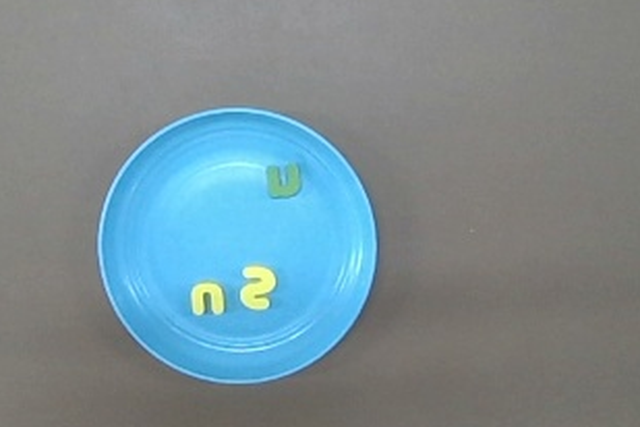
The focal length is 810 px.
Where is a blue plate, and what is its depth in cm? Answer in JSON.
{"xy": [235, 222], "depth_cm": 58.6}
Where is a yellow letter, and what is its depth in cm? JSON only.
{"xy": [257, 291], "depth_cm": 58.4}
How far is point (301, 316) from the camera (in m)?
0.586
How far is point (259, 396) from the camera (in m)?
0.601
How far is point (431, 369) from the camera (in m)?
0.597
